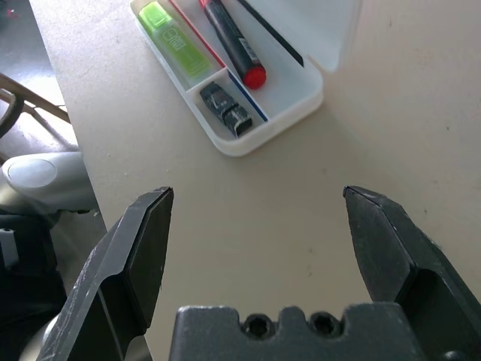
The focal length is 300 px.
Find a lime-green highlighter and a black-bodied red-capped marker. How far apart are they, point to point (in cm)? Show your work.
Lime-green highlighter: pixel (174, 44), depth: about 25.1 cm
Black-bodied red-capped marker: pixel (243, 56), depth: about 22.6 cm
Gap in the image plane: about 6.1 cm
Depth gap = 25.1 - 22.6 = 2.5 cm
Total distance = sqrt(gap in the image plane^2 + depth gap^2) = sqrt(6.1^2 + 2.5^2) = 6.6 cm
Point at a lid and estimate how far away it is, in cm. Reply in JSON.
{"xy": [318, 28], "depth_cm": 19.0}
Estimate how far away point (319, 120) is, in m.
0.207
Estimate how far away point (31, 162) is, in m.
0.411
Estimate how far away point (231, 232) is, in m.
0.188
